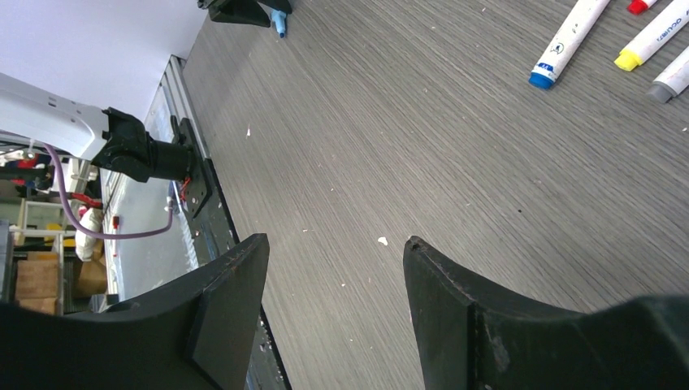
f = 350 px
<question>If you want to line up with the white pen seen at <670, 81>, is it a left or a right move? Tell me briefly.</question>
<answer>Easy: right.</answer>
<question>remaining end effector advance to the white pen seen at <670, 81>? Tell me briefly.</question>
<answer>Still 7.6 cm.</answer>
